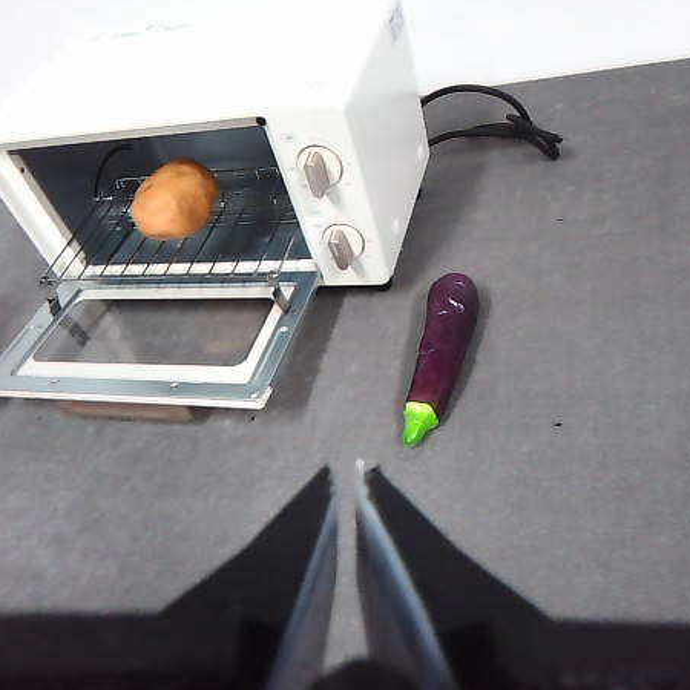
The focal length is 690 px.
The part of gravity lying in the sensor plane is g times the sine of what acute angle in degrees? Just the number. 46
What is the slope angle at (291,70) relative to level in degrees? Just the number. 1
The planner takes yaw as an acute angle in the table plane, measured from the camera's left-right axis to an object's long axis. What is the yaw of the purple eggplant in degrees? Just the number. 73
